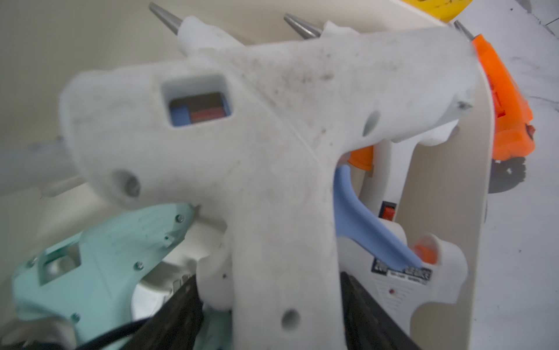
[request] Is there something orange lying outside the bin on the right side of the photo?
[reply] Yes, there is.
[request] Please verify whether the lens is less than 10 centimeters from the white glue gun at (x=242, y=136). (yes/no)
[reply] Yes.
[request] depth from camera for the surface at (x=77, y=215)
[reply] 13.4 centimeters.
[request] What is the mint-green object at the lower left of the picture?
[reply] It is a mint-green glue gun.
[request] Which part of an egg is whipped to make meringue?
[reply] The egg white
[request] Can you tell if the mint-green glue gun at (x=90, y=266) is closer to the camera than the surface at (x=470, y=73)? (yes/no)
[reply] No.
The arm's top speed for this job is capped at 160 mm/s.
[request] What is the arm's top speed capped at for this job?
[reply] The arm's top speed is capped at 160 mm/s.
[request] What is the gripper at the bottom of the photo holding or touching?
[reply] It appears to be gripping the handle of a white glue gun.
